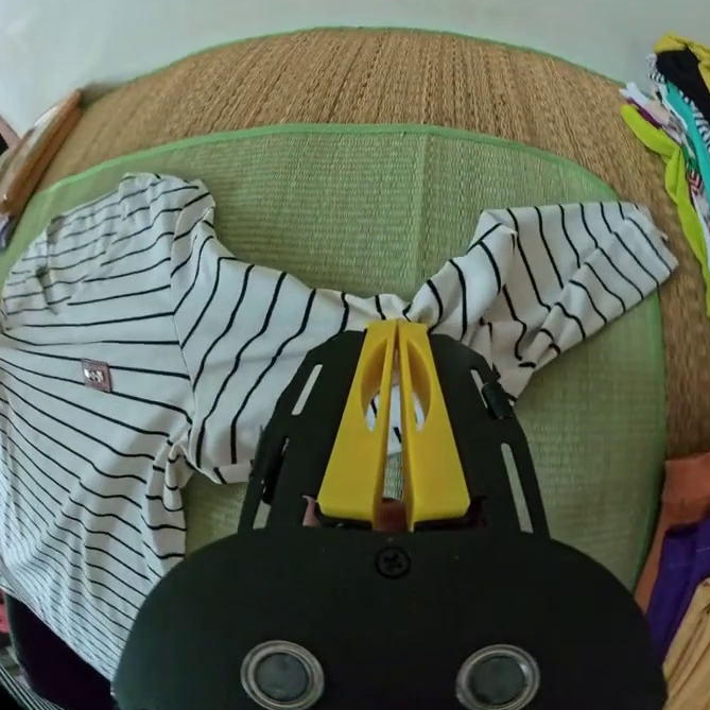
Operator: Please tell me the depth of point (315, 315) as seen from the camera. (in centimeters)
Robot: 21.5 cm.
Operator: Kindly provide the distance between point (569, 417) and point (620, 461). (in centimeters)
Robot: 6.5 cm.
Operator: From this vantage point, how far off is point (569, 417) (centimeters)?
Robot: 18.3 cm.
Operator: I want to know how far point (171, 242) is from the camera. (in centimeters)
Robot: 25.9 cm.
